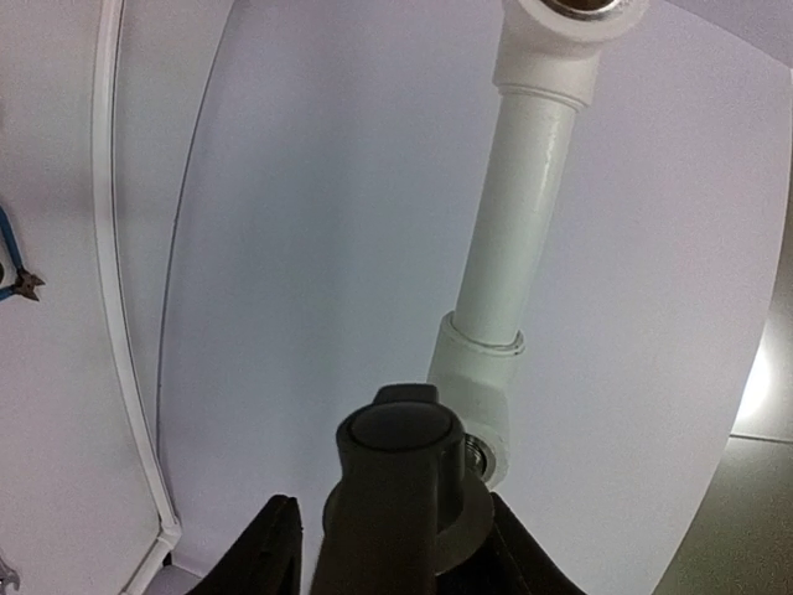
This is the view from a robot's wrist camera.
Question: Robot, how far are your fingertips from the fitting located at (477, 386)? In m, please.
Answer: 0.071 m

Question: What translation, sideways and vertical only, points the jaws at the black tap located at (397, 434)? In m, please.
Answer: right: 0.002 m, up: 0.030 m

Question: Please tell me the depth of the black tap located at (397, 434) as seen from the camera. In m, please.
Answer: 0.078 m

